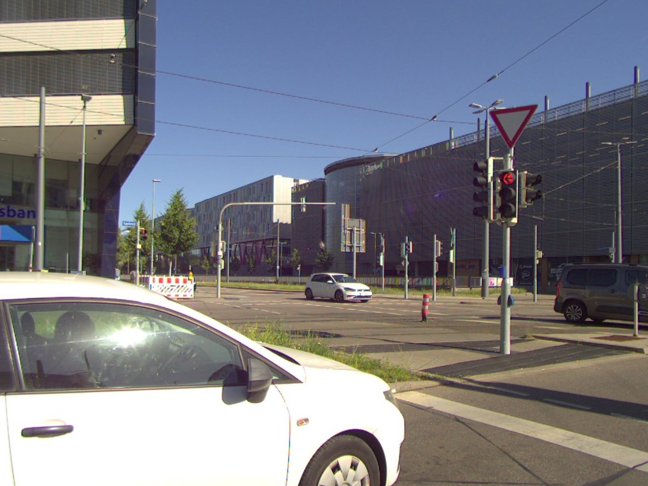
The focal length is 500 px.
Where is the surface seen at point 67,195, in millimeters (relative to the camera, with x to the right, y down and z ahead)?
(-16929, -3049, 31167)

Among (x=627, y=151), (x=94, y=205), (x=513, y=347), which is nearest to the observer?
(x=513, y=347)

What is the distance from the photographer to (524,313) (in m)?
18.6

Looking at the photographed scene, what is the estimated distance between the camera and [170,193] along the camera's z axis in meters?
35.7

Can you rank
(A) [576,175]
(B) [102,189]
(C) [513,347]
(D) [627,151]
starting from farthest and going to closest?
(A) [576,175] → (D) [627,151] → (B) [102,189] → (C) [513,347]

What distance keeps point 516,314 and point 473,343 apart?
8.98 metres

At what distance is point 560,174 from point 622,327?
6618cm

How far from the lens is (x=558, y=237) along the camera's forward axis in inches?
2711

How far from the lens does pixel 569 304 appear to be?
16399 mm

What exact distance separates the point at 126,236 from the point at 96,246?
453 inches

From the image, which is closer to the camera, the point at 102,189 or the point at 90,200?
the point at 102,189

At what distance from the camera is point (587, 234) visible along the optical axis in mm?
65895

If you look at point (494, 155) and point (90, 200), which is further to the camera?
point (90, 200)

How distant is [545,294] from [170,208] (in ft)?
84.6

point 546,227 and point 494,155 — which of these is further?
point 546,227

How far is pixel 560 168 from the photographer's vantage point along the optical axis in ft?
236

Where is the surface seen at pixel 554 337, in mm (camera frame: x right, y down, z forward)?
(4839, 1954, 11176)

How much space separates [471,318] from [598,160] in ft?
199

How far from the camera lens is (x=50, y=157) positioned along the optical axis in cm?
3096

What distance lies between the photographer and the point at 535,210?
71847mm

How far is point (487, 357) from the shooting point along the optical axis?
8.47 meters

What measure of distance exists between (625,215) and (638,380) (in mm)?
63287

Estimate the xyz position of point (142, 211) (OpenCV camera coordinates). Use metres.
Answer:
(-16.43, -2.74, 43.53)
